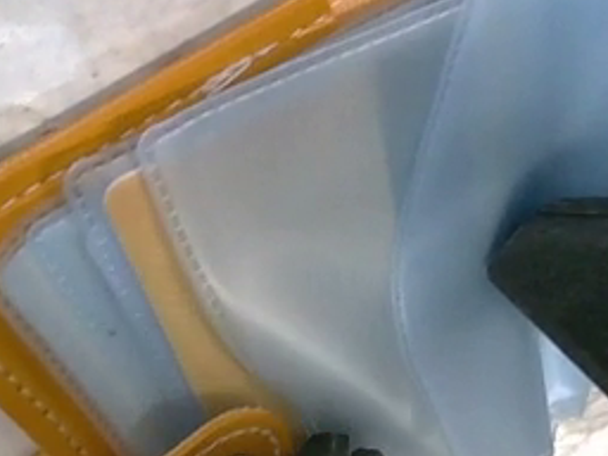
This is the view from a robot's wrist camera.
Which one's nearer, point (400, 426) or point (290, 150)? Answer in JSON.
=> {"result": "point (290, 150)"}
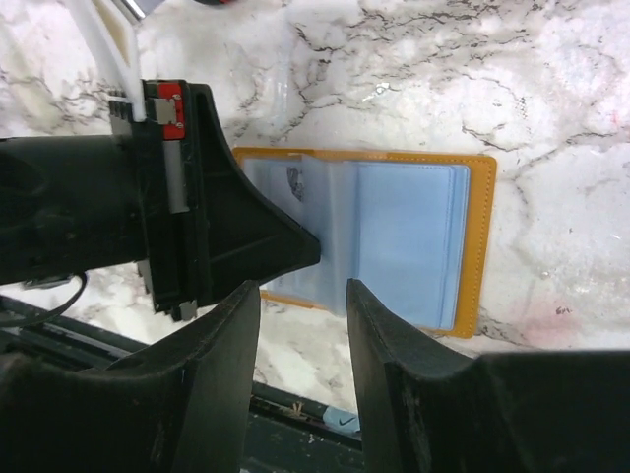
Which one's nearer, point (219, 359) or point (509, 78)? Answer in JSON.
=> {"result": "point (219, 359)"}
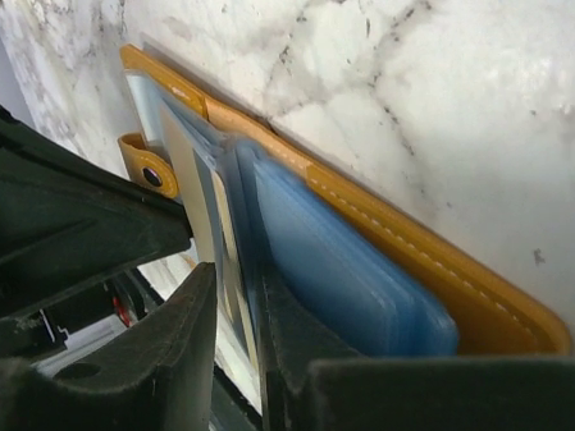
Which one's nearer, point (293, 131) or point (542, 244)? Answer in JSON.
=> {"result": "point (542, 244)"}
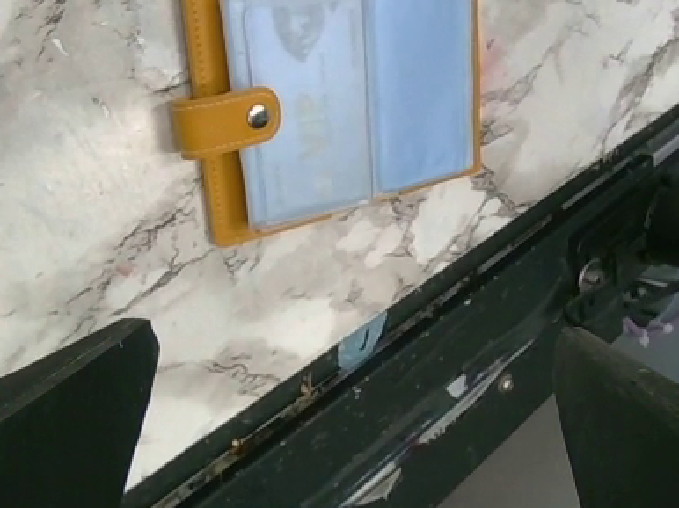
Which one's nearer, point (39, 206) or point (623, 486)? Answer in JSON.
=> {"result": "point (623, 486)"}
